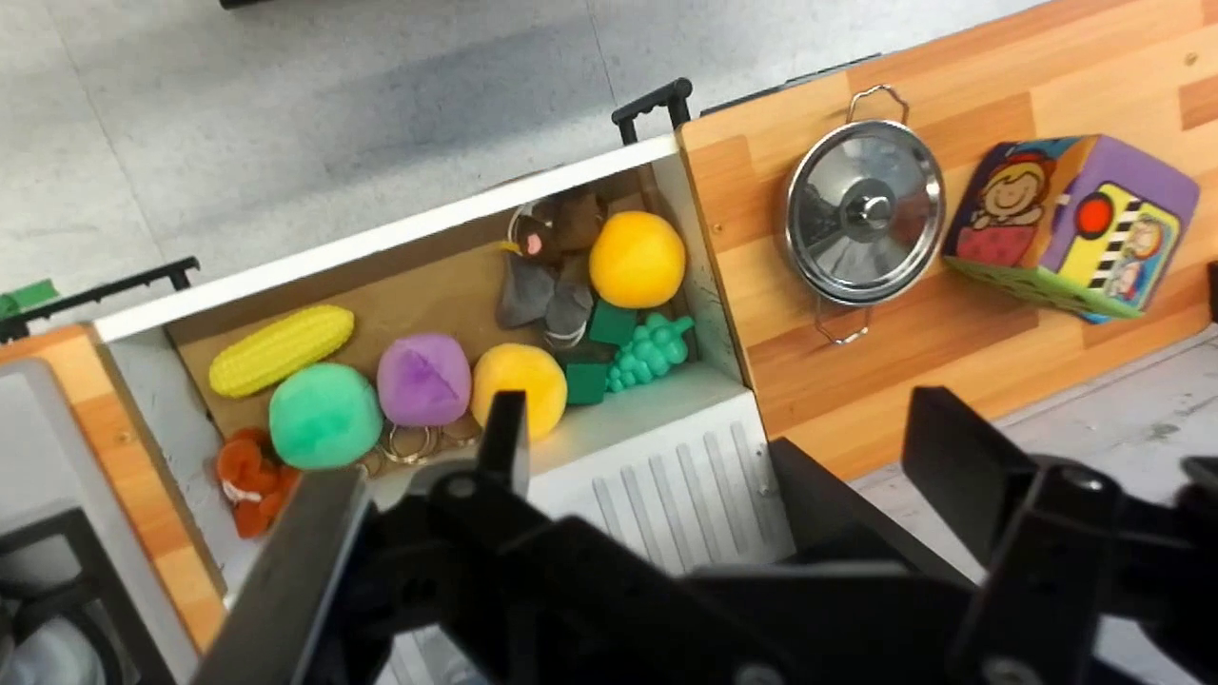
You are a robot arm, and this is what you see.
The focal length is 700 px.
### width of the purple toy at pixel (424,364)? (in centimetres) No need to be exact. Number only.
6

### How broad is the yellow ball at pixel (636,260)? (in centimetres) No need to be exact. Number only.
6

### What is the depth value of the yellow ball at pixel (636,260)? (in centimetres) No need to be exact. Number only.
43

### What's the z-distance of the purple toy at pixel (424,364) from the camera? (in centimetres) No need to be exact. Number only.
43

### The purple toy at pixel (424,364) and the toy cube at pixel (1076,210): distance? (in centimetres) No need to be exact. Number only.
39

